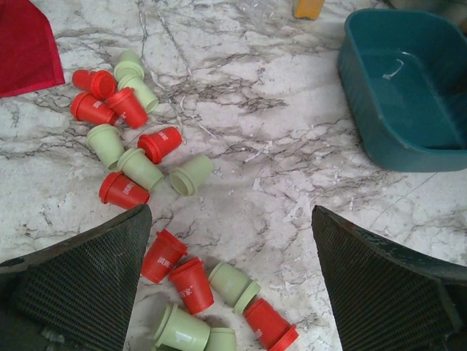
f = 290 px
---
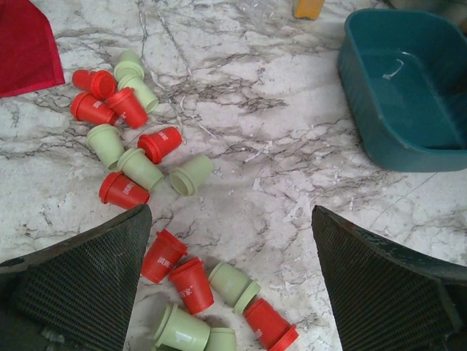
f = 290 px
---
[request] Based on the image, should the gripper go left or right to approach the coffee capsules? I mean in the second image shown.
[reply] left
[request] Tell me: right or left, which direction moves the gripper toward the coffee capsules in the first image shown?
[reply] left
